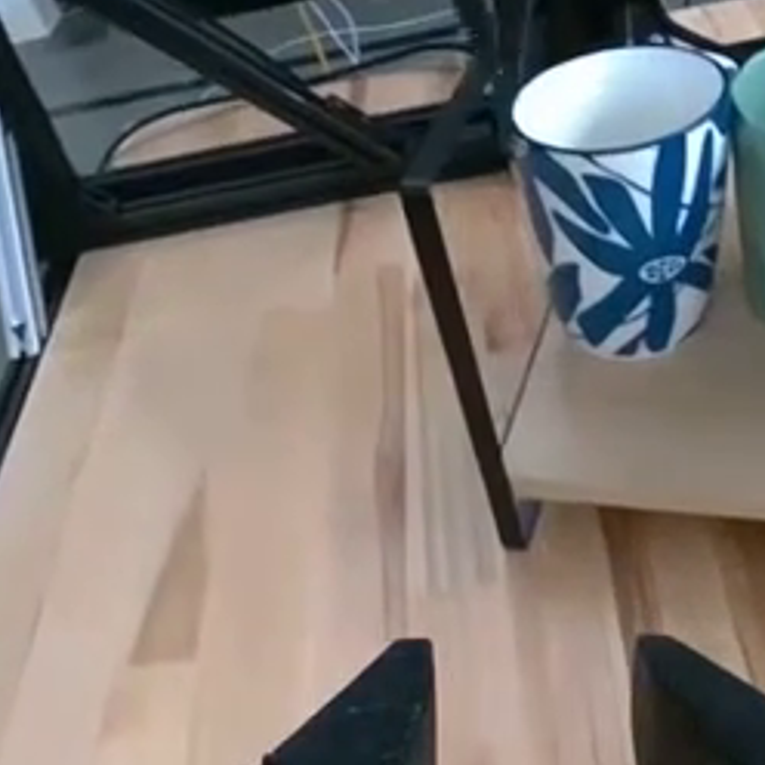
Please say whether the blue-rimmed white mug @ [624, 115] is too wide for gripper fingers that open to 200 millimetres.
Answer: No.
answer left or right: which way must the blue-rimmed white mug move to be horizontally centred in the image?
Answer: left
